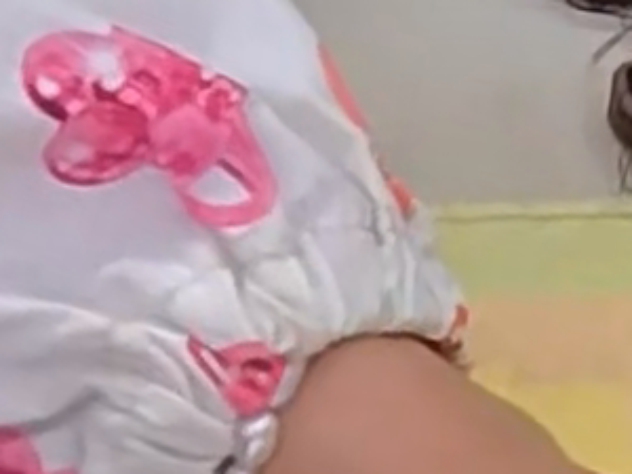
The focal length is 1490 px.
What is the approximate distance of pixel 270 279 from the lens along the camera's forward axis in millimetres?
190

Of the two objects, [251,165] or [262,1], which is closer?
[251,165]

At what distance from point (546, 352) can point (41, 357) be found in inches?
3.86

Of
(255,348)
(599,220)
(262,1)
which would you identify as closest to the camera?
(255,348)

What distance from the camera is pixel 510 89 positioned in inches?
11.57

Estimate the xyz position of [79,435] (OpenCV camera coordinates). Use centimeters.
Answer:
(-3.0, 2.5, 19.9)

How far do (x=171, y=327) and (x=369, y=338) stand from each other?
2.6 centimetres

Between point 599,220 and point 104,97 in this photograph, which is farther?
point 599,220

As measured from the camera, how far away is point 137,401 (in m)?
0.190

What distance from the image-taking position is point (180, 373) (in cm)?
18.9

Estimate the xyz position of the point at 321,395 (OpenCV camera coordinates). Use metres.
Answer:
(0.001, 0.020, 0.193)

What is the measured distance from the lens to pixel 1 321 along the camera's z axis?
19.2 centimetres

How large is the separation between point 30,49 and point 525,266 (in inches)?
4.37

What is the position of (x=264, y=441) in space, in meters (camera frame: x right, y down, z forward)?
(-0.006, 0.025, 0.191)

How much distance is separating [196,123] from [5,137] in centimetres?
2.4

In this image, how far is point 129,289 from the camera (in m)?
0.193

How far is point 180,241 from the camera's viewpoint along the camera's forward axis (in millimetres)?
192

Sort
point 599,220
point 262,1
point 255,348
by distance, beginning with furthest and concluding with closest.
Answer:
point 599,220, point 262,1, point 255,348

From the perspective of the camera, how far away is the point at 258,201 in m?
0.193

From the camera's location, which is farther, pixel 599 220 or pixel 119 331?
pixel 599 220

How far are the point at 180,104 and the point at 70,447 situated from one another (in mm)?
47

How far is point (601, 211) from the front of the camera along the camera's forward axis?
271 millimetres

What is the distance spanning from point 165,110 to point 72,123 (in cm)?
1.1
